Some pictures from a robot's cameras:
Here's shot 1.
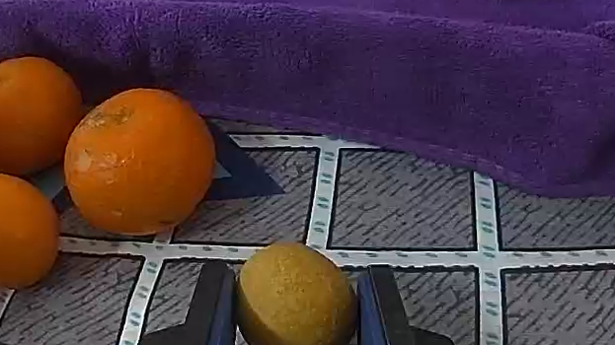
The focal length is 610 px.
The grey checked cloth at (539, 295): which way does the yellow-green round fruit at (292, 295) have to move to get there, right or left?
right

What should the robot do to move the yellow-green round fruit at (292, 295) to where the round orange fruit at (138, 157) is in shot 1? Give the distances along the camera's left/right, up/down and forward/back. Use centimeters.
left: 3.8, up: 2.3, forward: 3.8

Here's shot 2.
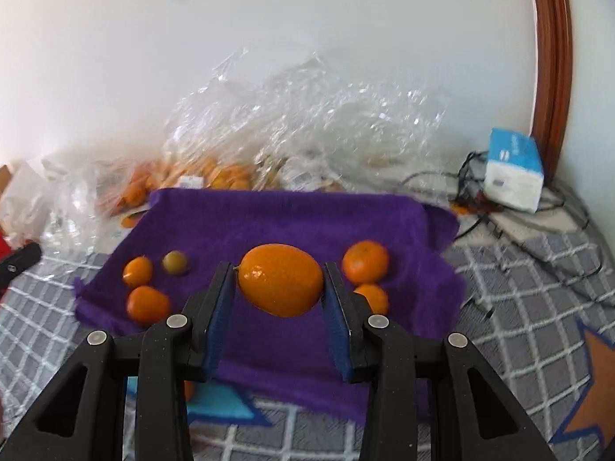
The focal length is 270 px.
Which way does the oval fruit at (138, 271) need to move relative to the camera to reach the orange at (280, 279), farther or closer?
closer

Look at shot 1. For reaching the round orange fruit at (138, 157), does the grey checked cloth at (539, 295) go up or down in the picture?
up

